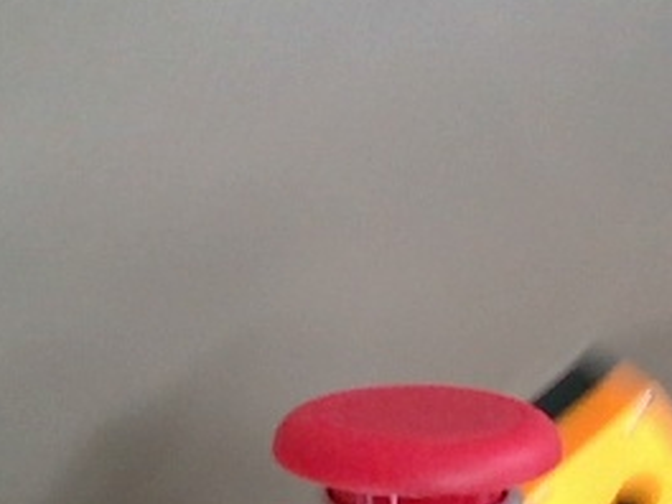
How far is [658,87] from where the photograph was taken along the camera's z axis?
1.415 feet

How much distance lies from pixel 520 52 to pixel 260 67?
10.7 cm

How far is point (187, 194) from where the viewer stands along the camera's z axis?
1.367ft

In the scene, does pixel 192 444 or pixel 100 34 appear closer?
pixel 100 34

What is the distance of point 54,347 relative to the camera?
423 mm

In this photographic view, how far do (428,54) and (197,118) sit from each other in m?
0.097

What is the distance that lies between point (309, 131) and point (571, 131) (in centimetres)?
11.3

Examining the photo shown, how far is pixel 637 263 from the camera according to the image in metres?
0.449

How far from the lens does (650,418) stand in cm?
39.7

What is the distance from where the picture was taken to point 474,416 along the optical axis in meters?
0.140

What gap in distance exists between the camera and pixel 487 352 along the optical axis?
44.9 cm

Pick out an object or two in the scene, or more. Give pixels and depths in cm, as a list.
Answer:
- red button (416, 436): 13.2 cm

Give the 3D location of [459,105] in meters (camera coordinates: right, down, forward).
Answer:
(0.053, -0.061, 0.422)

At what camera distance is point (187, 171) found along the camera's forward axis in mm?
415

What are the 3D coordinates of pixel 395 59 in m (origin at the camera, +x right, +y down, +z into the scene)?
(0.026, -0.077, 0.415)

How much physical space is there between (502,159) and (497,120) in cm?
1.6

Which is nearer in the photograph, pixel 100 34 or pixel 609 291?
pixel 100 34
